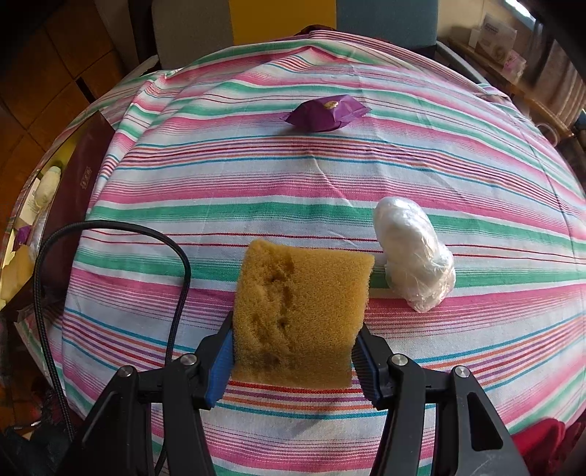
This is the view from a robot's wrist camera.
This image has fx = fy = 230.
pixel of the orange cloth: Orange cloth not found
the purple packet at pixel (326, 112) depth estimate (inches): 5.9
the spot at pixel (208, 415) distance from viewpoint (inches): 4.1
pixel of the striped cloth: (256, 176)
